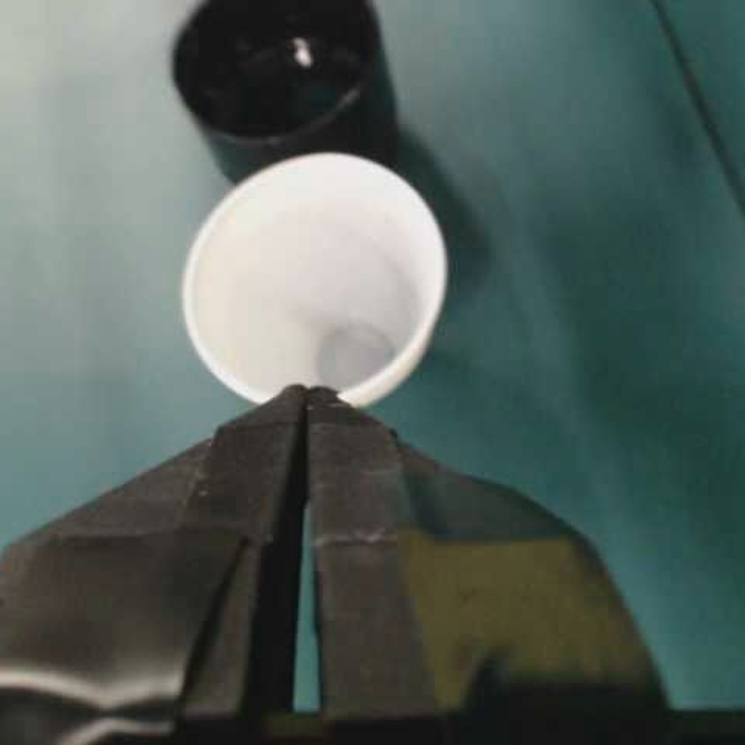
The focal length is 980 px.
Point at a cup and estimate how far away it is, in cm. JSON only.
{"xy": [315, 270], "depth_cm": 33.6}
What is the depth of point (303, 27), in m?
0.345
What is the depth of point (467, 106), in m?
0.374
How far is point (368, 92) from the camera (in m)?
0.304
